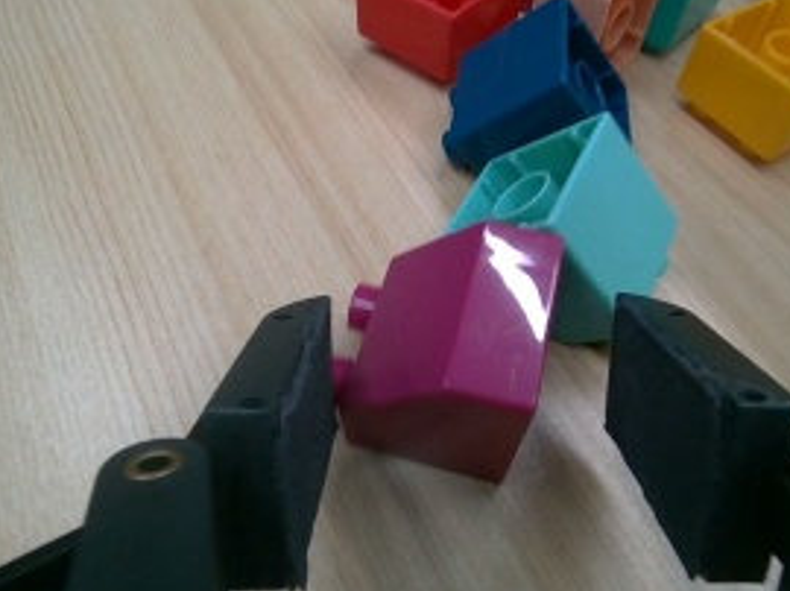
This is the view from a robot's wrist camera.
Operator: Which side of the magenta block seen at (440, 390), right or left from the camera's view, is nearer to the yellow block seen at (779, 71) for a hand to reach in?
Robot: right
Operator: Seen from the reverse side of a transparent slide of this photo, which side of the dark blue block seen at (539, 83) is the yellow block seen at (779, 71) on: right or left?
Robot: left
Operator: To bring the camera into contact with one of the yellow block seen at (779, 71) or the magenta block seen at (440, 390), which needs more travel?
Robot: the yellow block
